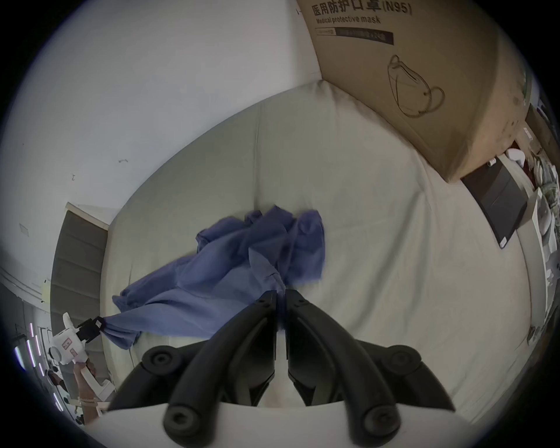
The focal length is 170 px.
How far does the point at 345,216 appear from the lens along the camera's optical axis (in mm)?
238

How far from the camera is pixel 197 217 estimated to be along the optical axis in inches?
13.84

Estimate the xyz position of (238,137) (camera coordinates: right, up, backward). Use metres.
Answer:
(-0.120, 0.254, -0.435)

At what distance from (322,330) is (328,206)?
214 millimetres

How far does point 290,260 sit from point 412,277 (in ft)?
0.581

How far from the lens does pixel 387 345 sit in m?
0.147

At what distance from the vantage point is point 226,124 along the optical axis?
1.687ft

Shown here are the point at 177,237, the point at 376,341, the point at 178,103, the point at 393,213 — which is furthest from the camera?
the point at 178,103

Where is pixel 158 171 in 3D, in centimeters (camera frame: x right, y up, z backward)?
(-54.9, 24.1, -59.4)

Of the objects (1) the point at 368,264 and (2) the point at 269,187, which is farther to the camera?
(2) the point at 269,187

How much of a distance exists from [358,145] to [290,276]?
27.6cm

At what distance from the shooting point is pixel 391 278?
0.594 ft

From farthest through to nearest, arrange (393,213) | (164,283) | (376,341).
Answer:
(164,283)
(393,213)
(376,341)

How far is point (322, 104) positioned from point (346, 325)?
514mm

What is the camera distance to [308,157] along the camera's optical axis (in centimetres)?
31.0

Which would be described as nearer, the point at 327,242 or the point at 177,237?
the point at 327,242

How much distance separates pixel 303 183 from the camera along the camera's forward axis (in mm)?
288

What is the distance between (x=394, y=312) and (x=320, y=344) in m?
0.182

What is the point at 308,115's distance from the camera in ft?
1.231

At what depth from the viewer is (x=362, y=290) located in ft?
0.621

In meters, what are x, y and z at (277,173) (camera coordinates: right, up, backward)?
(-0.005, 0.102, -0.319)

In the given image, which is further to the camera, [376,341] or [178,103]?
[178,103]

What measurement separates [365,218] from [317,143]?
0.634 ft
